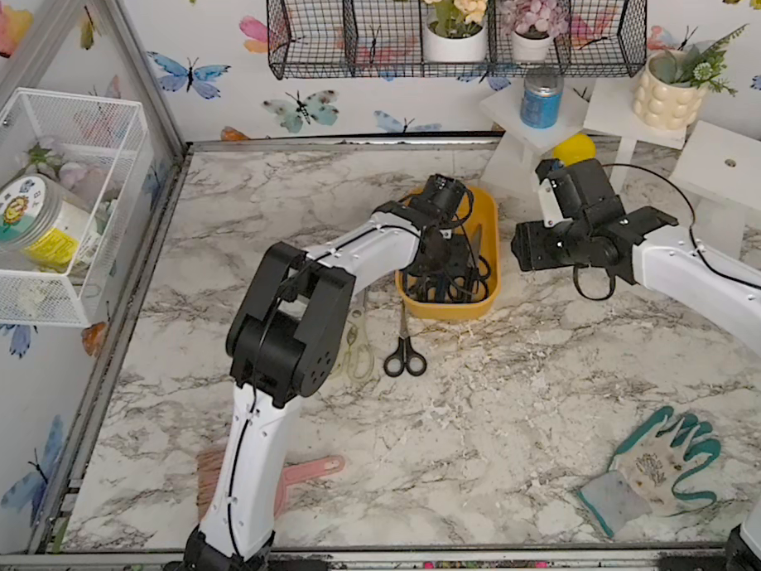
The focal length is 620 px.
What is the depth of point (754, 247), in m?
1.089
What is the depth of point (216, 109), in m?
1.210
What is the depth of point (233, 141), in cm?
127.4
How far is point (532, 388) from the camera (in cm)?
92.4
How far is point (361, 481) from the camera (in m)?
0.843
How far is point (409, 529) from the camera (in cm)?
80.7
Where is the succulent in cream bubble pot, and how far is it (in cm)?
(672, 86), 87.5 cm
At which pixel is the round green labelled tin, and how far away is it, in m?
(48, 222), 0.645 m
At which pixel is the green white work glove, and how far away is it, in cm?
(643, 476), 82.8 cm
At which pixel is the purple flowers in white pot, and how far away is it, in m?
(532, 16), 0.896 m
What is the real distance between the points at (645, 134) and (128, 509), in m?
0.885
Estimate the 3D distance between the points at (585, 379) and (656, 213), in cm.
35.4
